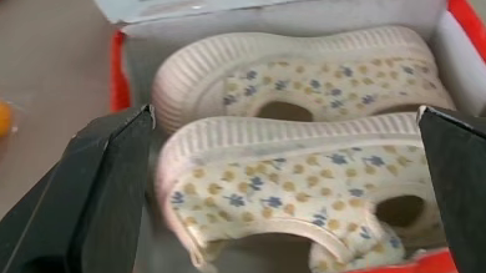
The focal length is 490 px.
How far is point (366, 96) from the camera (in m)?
0.249
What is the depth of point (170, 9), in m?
0.276
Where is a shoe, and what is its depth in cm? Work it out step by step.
Pixel: (353, 75)
Endpoints: (154, 85), (435, 67)
Size in pixels = √((435 - 154)² + (85 - 67)²) = 282 px
Physical size ≈ 15.0 cm
Depth = focal length · physical size / size in pixels = 490 · 15.0 / 282 = 26.1 cm
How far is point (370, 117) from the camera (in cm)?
22.4
